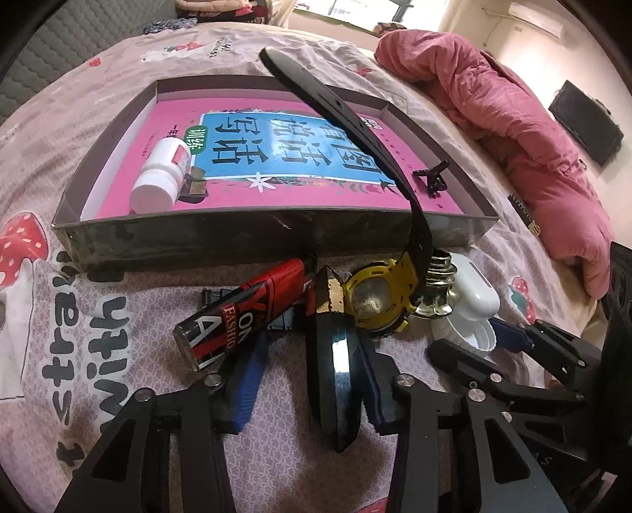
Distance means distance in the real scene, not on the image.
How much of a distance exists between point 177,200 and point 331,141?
14.8cm

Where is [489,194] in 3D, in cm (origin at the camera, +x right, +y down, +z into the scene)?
(26.3, -11.3, 27.9)

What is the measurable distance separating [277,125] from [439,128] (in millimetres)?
319

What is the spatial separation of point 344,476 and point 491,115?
0.747 metres

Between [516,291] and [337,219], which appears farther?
[516,291]

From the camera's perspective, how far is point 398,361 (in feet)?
0.404

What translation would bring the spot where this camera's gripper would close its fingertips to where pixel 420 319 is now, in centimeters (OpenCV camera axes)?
(6.9, -0.4, 1.1)

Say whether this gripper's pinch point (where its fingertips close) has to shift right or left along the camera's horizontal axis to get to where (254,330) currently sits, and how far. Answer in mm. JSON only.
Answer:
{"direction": "left", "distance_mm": 24}

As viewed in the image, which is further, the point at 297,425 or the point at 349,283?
the point at 349,283

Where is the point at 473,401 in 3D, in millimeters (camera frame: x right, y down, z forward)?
(55, 45, 61)

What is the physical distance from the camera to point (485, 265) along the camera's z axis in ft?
0.590

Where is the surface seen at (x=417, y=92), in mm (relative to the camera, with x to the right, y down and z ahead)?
(373, -630, 630)

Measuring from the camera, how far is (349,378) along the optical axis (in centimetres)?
9.4

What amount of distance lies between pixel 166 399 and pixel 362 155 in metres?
0.227

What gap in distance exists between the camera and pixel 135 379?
7.7 centimetres

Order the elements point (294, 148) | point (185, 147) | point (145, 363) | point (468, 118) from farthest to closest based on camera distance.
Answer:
point (468, 118)
point (294, 148)
point (185, 147)
point (145, 363)

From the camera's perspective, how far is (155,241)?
3.56 inches

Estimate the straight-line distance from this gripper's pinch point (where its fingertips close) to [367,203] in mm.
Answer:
98

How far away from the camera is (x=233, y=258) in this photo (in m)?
0.118

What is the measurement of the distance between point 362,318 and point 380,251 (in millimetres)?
52

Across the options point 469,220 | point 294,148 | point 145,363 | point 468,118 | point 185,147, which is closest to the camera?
point 145,363

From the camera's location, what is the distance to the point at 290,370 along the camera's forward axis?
104 mm

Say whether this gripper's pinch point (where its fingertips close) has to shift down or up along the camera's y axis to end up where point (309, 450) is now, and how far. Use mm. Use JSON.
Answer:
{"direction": "down", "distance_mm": 44}

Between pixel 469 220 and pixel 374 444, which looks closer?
pixel 374 444

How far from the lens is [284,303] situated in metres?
0.112

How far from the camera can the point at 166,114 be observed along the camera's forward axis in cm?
17.2

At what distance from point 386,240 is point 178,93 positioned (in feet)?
0.881
